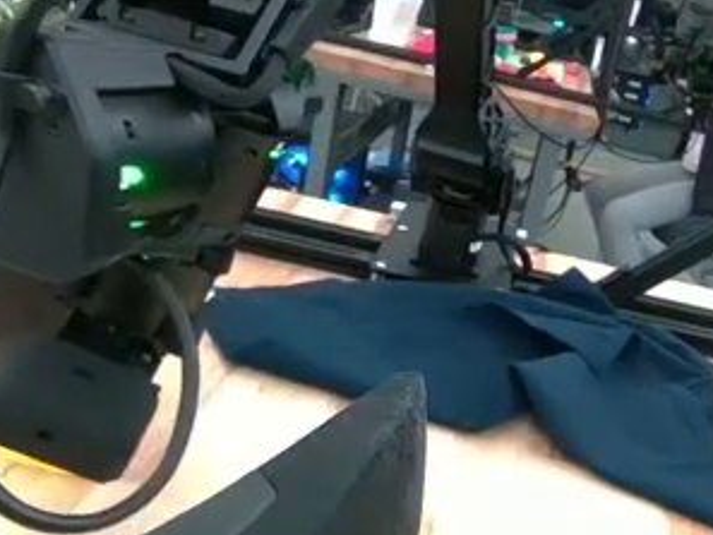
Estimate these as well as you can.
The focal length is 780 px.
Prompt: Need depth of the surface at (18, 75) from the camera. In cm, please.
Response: 26.1 cm

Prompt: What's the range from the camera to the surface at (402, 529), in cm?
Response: 8.9 cm

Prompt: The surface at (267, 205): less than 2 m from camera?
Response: yes

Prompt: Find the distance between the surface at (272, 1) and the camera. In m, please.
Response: 0.293 m

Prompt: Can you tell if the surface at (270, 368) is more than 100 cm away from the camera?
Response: no

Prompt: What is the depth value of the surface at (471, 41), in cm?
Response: 57.8 cm

